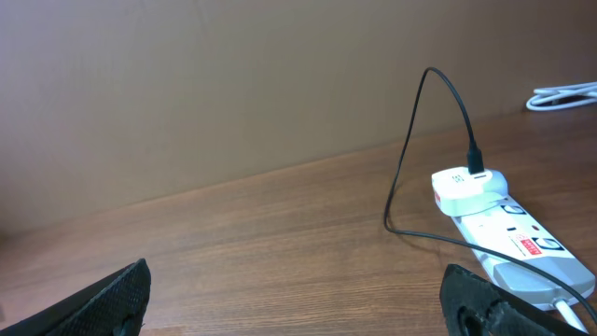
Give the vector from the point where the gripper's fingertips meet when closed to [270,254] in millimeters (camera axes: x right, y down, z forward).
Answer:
(-35, 84, 318)

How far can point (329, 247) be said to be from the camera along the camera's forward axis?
385mm

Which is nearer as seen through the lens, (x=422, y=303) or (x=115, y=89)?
(x=422, y=303)

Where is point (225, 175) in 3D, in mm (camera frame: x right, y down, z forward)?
(-161, 20, 692)

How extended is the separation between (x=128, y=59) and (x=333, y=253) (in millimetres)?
536

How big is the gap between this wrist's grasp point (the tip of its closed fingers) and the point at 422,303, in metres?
0.234

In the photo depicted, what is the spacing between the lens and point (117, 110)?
0.645 metres

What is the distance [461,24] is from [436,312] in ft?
1.513

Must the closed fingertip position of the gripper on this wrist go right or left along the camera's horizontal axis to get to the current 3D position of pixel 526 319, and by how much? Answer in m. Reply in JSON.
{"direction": "right", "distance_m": 0.048}

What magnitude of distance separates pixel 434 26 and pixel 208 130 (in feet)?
1.536

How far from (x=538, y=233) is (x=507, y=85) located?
0.365m

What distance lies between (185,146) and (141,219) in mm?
189

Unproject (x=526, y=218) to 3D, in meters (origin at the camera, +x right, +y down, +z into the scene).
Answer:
(0.230, 0.052, 0.299)

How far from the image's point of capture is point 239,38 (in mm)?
548

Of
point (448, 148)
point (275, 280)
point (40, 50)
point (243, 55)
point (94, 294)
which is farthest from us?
point (40, 50)

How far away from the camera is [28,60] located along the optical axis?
613mm

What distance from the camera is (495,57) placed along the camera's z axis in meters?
0.517

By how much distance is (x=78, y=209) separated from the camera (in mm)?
794

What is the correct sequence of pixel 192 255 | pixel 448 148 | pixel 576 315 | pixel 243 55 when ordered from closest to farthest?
pixel 576 315
pixel 192 255
pixel 448 148
pixel 243 55

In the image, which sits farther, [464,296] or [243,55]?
[243,55]

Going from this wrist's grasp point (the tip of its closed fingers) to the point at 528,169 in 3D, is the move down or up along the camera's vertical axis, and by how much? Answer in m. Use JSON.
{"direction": "up", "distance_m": 0.032}

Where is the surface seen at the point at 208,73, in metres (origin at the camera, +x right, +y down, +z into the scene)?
(-0.169, -0.182, 0.585)

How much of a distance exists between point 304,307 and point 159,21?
53.9cm

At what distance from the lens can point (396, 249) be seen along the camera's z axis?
34.6cm

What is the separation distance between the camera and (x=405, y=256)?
333mm

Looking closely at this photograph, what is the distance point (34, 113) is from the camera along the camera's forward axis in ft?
2.200
